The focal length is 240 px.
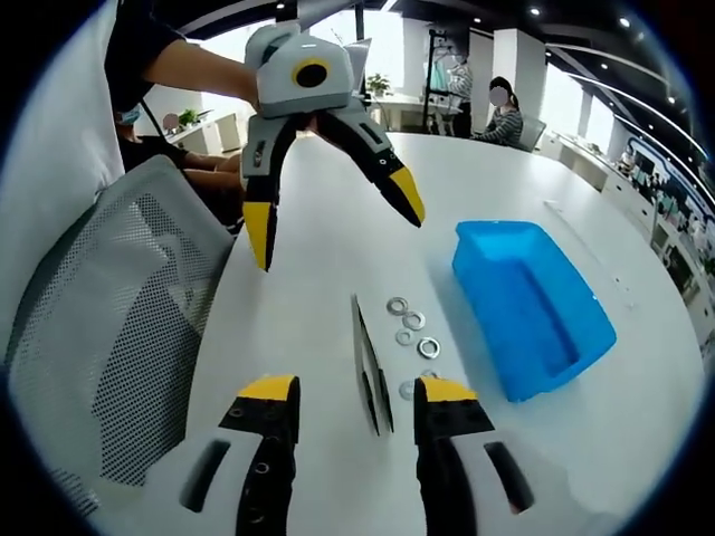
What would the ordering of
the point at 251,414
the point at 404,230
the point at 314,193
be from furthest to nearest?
the point at 314,193
the point at 404,230
the point at 251,414

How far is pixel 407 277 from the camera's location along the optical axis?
22.9 centimetres

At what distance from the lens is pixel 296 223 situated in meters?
0.298

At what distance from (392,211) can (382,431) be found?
26.6 centimetres

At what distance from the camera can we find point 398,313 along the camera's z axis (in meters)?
0.200

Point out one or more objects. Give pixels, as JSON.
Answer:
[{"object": "short sleeve", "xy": [136, 42]}]

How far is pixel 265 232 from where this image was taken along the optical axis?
14.8 centimetres

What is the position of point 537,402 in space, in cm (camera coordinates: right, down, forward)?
(14.7, 10.7, 12.9)

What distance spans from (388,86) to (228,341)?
11.095 ft

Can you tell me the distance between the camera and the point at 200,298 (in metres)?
0.222

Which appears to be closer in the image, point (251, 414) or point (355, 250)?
point (251, 414)

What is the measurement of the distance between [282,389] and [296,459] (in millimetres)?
73

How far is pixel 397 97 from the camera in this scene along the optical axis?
7.354 ft

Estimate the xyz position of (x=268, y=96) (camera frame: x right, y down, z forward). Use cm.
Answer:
(-6.8, -13.2, 13.1)

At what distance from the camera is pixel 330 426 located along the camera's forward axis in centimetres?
13.4

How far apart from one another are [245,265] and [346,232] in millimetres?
125

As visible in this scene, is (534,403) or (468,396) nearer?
(468,396)

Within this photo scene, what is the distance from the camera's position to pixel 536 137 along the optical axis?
4.637ft
